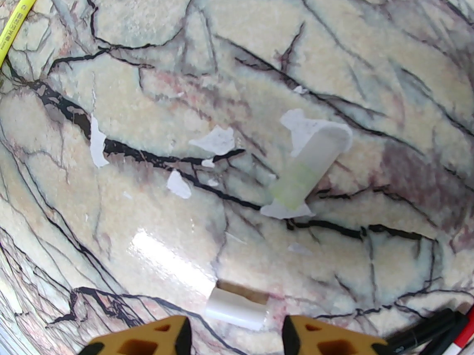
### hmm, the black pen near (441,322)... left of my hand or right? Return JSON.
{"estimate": "right"}

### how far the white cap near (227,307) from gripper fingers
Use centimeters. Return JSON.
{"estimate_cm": 6.0}

